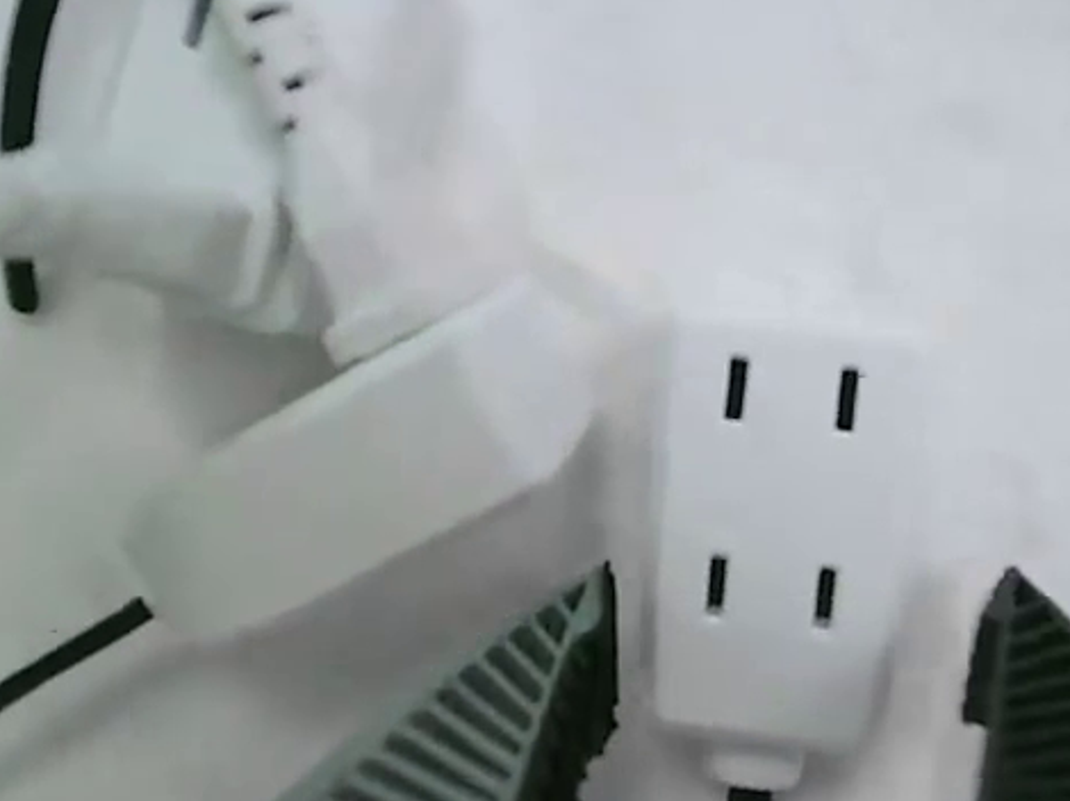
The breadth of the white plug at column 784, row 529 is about 1.1 inches.
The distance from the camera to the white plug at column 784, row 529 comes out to 4.5 inches.
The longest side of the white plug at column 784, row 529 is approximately 2.1 inches.
